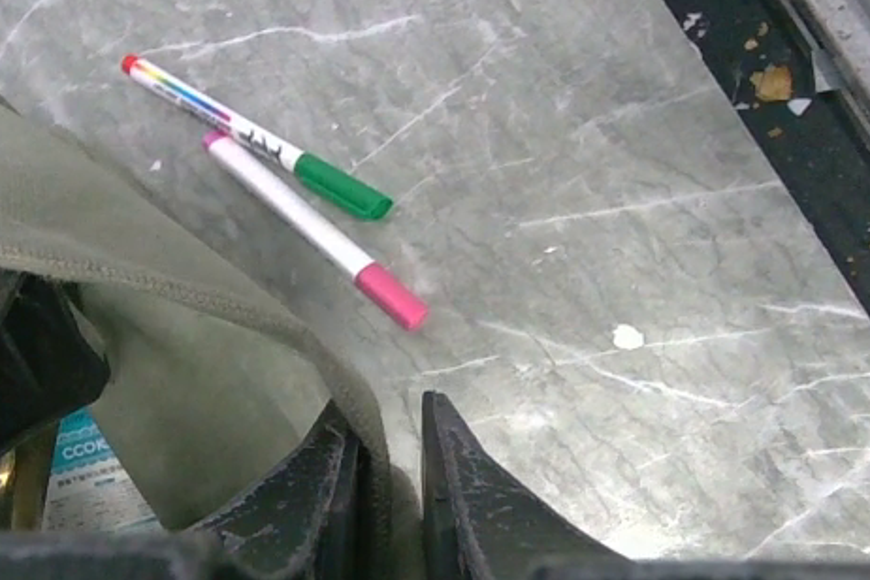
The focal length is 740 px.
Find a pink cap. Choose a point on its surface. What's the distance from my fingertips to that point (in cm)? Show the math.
Where the fingertips would meet: pixel (412, 410), depth: about 14.9 cm
Pink cap: pixel (377, 283), depth: about 29.1 cm
Ahead = object depth - fingertip depth = 29.1 - 14.9 = 14.2 cm
Right of the fingertips: about -1.3 cm
Down from the fingertips: about -3.2 cm
Total distance = sqrt(ahead^2 + right^2 + down^2) = sqrt(14.2^2 + (-1.3)^2 + (-3.2)^2) = 14.6 cm
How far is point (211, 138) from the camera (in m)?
0.32
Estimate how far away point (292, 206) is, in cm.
30.3
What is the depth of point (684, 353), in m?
0.27
